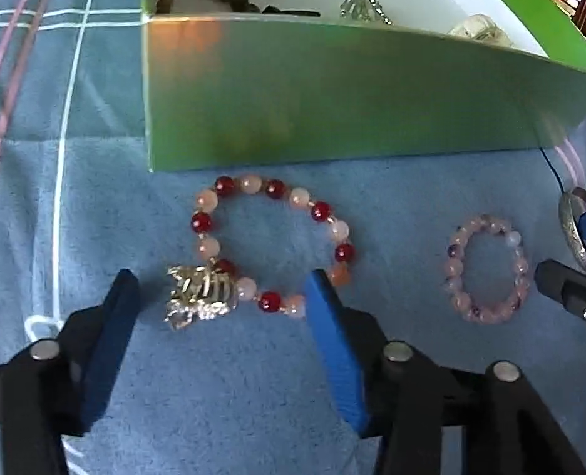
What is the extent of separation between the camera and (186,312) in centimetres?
12.5

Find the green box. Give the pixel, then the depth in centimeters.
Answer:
(345,94), 12.3 centimeters

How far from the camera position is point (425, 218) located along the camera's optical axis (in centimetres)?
16.9

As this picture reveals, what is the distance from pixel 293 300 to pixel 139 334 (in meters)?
0.05

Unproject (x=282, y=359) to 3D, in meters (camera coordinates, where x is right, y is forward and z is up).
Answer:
(-0.002, 0.128, -0.042)

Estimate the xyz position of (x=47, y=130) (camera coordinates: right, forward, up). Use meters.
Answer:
(-0.102, 0.134, 0.043)

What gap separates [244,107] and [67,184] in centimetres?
7.5

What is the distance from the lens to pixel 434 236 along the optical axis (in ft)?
0.55

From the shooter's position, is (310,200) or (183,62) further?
(310,200)

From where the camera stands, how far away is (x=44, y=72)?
0.472 ft

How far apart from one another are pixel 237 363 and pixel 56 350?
0.07m

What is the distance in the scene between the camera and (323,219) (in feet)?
0.50

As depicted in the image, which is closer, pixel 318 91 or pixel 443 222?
pixel 318 91

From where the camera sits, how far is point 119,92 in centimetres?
15.1

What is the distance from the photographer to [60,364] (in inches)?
2.64

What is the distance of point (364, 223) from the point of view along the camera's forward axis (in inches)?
6.25

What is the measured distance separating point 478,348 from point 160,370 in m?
0.13

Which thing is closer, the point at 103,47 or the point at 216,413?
the point at 216,413
